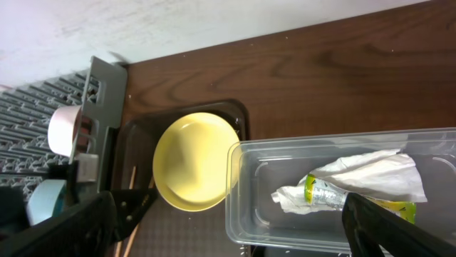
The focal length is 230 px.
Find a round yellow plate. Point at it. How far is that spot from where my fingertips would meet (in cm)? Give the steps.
Where the fingertips would meet: at (225, 212), depth ~ 9.5 cm
Round yellow plate: at (198, 138), depth ~ 46.5 cm
Forward = object depth - fingertip depth = 46.5 - 9.5 = 37.0 cm
Right of the fingertips ~ -5.5 cm
Down from the fingertips ~ -1.2 cm
Distance = sqrt(forward**2 + right**2 + down**2) = sqrt(37.0**2 + (-5.5)**2 + (-1.2)**2) = 37.4 cm
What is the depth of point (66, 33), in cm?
49.8
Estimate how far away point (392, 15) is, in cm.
40.6
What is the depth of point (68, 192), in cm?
31.4
